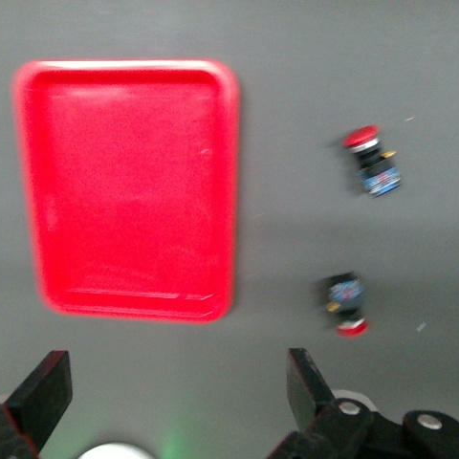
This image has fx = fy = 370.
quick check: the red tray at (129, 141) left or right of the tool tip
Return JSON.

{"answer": "left"}

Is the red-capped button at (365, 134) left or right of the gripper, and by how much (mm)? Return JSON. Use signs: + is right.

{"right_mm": 194}

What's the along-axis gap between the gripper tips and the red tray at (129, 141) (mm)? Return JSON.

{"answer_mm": 324}

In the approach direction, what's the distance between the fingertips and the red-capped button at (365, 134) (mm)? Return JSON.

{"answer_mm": 269}

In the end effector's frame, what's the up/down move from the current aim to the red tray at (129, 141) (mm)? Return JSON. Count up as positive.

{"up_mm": 153}

